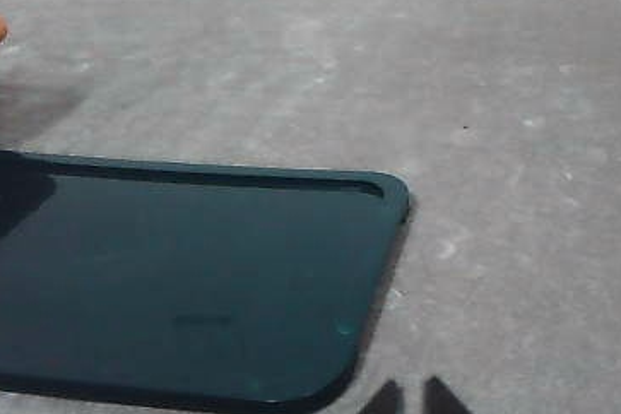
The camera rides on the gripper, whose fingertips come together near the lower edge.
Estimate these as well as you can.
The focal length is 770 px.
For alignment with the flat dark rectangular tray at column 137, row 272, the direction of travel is left.
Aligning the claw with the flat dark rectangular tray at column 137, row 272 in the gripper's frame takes 0.12 metres to the left and 0.07 metres down.
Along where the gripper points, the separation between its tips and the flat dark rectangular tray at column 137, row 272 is 0.21 metres.
